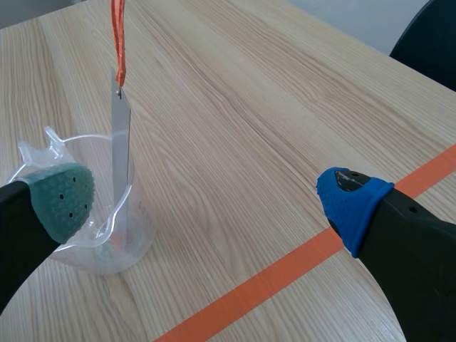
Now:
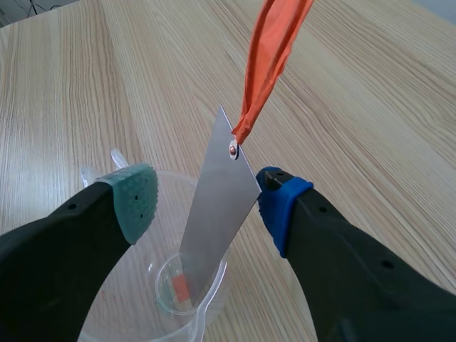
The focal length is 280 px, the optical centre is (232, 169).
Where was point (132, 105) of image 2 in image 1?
[71, 107]
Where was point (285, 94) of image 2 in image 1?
[203, 86]
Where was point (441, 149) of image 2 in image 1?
[322, 115]
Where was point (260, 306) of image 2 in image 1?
[181, 244]
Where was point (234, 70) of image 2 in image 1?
[162, 72]
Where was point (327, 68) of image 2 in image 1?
[238, 65]
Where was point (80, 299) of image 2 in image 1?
on the gripper
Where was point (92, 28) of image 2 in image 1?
[32, 46]
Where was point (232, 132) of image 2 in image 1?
[116, 80]
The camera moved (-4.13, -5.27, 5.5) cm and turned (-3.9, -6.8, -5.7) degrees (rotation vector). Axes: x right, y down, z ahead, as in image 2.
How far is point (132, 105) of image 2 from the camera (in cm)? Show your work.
Same point in image 1: (71, 107)
Lens distortion: small
Corrected for the turn = (71, 107) rotated by (3.9, 6.8, 5.7) degrees = (117, 77)
Disparity in y = 77 − 105 = -28 px
Pixels from centre = 77 − 169 = -92 px
Depth = (focal length × move down − pixels from centre × move ahead) / disparity = (280 × (-5.27) − (-92) × 5.5) / (-28) = (-1475.6 − (-506)) / (-28) = -969.6 / (-28) = 34.6 cm
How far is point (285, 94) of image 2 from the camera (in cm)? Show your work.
Same point in image 1: (203, 86)
Lens distortion: small
Corrected for the turn = (203, 86) rotated by (3.9, 6.8, 5.7) degrees = (246, 64)
Disparity in x = 246 − 285 = -39 px
Pixels from centre = 246 − 232 = 14 px
Depth = (focal length × move right − pixels from centre × move ahead) / disparity = (280 × (-4.13) − 14 × 5.5) / (-39) = (-1156.4 − 77) / (-39) = -1233.4 / (-39) = 31.6 cm
